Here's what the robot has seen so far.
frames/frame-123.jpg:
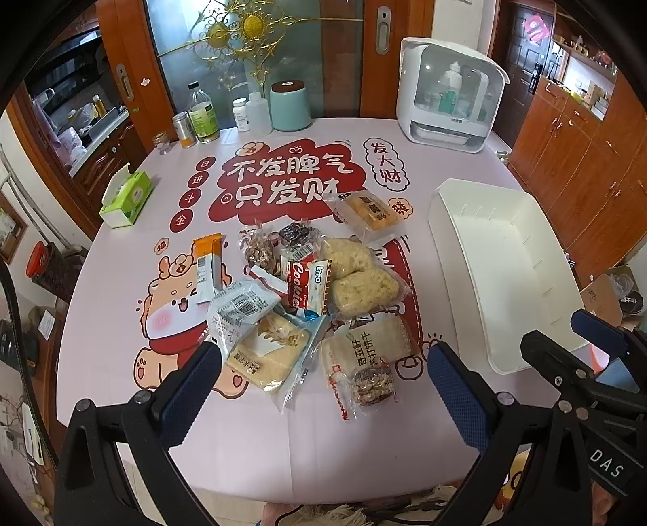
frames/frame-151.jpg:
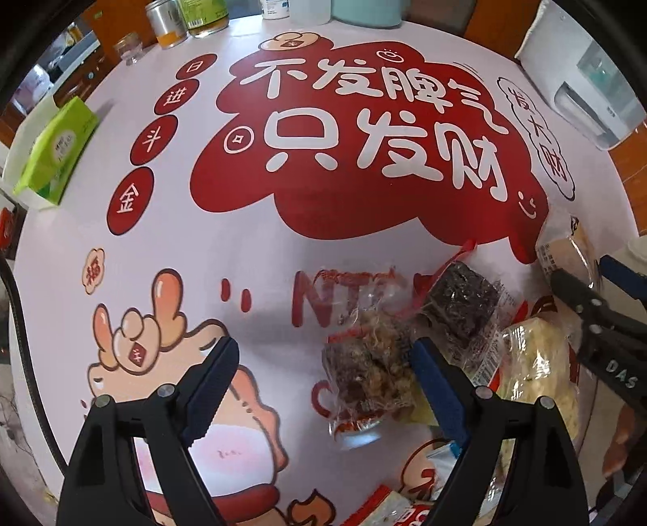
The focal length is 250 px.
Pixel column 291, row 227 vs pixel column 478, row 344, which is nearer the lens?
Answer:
pixel column 478, row 344
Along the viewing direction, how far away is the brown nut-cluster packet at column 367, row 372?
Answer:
10.8 cm
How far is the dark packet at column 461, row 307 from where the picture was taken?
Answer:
12.0 cm
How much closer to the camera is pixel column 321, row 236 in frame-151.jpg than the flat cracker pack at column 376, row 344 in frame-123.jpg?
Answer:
15.0 cm
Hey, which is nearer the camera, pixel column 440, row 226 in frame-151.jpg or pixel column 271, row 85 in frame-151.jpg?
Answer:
pixel column 440, row 226 in frame-151.jpg
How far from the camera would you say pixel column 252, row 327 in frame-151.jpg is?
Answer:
13.7 cm
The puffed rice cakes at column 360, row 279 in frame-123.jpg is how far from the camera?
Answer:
33.0 cm
